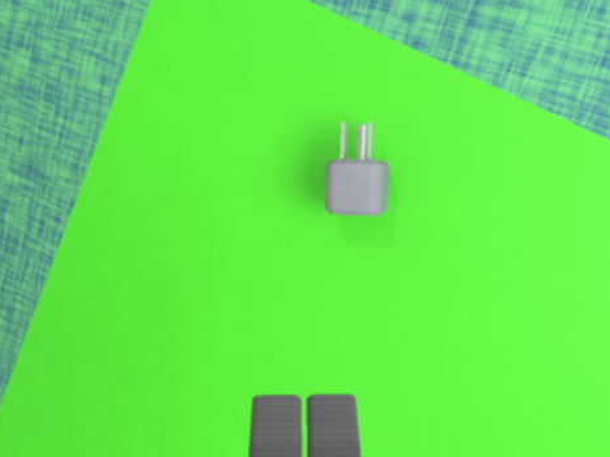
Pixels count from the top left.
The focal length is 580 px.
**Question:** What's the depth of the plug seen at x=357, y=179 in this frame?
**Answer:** About 261 millimetres.

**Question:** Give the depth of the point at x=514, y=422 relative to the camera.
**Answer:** About 280 millimetres.

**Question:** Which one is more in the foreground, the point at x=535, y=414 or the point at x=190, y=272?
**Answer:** The point at x=535, y=414.

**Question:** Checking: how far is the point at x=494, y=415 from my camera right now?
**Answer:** About 283 millimetres.

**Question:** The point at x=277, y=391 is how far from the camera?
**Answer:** About 314 millimetres.

